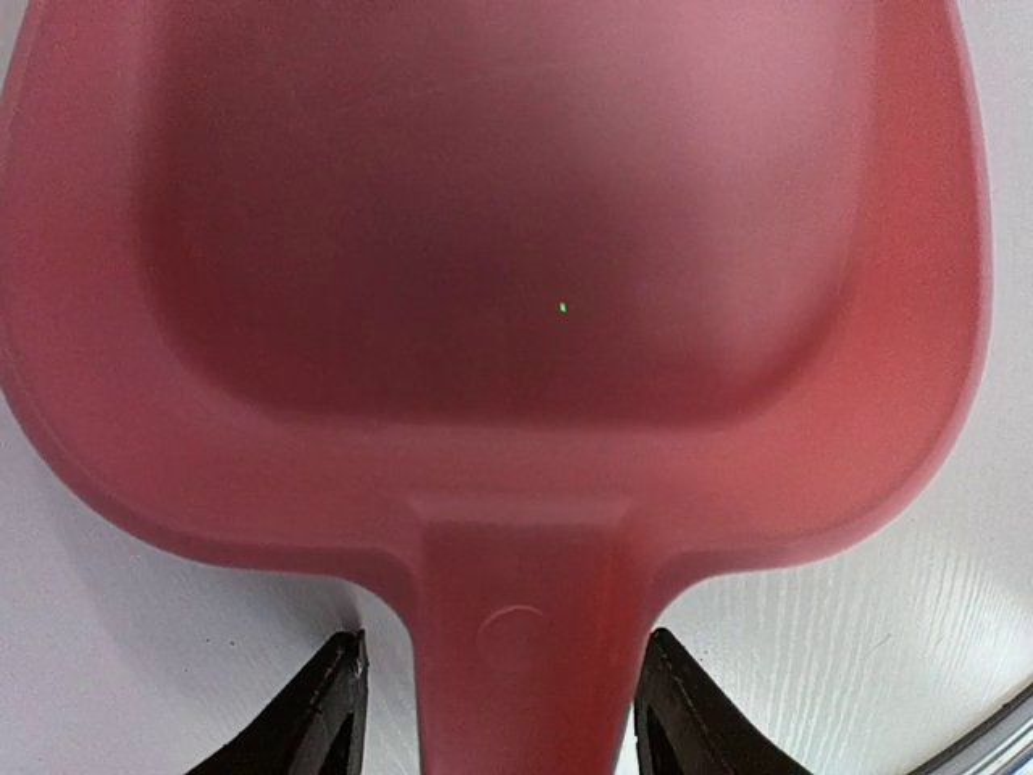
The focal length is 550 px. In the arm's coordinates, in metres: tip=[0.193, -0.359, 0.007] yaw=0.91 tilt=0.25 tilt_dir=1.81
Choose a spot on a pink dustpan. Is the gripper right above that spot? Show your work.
Pink dustpan: pixel (525, 315)
Where the gripper would land: (496, 651)
Offset right in the picture ≈ 0.004 m
Offset up in the picture ≈ 0.063 m
Picture right, in the arm's axes = (cos(yaw), sin(yaw)) = (cos(0.91), sin(0.91)) = (0.614, 0.790)
Picture up, in the arm's axes = (-sin(yaw), cos(yaw)) = (-0.790, 0.614)
Move = offset right · picture right + offset up · picture up = 0.004 · (0.614, 0.790) + 0.063 · (-0.790, 0.614) = (-0.047, 0.042) m
Target = tip + move = (0.193, -0.359) + (-0.047, 0.042) = (0.146, -0.317) m
Length of the move = √((-0.047)² + 0.042²) = 0.063 m
Lined up (within 0.02 m)? 0.063 ≥ 0.02, so no
